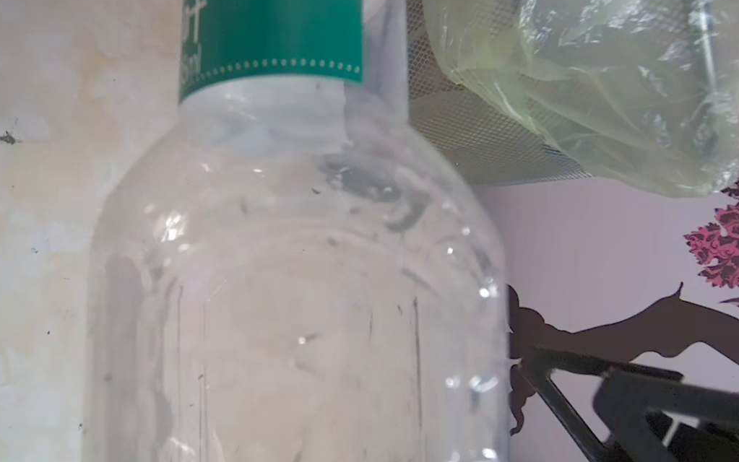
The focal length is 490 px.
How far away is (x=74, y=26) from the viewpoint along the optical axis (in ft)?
0.911

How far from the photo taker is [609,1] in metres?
0.257

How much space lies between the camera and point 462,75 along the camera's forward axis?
33.3 cm

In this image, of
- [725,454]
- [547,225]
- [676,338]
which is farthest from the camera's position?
[547,225]

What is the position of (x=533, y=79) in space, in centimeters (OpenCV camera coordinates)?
(8.9, -8.0, 29.9)

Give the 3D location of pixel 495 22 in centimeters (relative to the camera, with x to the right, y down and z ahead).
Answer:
(6.8, -11.0, 29.6)

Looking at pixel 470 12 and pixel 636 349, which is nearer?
pixel 470 12

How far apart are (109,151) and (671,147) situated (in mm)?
317

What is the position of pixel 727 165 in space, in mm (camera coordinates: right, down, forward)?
(192, -33, 306)

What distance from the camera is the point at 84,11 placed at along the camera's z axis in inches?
11.17

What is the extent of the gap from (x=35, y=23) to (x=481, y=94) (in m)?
0.277

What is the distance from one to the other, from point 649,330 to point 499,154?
398 mm

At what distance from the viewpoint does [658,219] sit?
0.647 metres

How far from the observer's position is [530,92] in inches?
12.16

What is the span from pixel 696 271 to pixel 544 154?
0.381m

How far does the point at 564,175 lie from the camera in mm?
374

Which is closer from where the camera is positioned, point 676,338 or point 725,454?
point 725,454

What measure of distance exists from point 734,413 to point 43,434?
309 mm

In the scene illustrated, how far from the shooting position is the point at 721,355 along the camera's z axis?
0.608 metres

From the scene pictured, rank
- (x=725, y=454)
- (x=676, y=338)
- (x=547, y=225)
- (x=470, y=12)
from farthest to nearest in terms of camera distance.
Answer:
1. (x=547, y=225)
2. (x=676, y=338)
3. (x=470, y=12)
4. (x=725, y=454)

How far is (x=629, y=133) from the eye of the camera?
288 mm

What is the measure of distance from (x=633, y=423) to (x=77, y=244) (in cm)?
28.2
